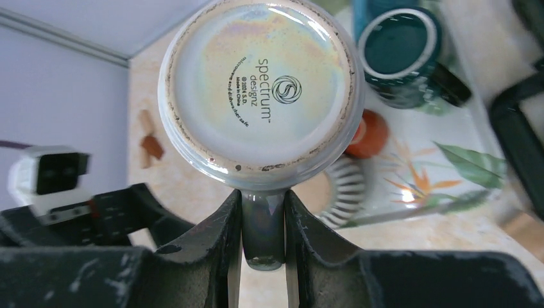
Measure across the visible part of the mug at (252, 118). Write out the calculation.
Actual size: about 7.7 cm
Edge pixels: (161, 68), (331, 162)
Apparent size = sqrt((331 - 161)^2 + (162 - 68)^2) = 194 px
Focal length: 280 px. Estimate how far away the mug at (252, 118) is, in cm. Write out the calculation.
Distance = focal length * actual size / apparent size = 280 * 7.7 / 194 = 11.1 cm
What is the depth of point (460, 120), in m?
0.302
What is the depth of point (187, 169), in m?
0.590
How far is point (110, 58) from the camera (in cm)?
79.2
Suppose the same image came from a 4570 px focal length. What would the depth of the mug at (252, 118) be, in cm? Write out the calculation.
Distance = focal length * actual size / apparent size = 4570 * 7.7 / 194 = 181.4 cm
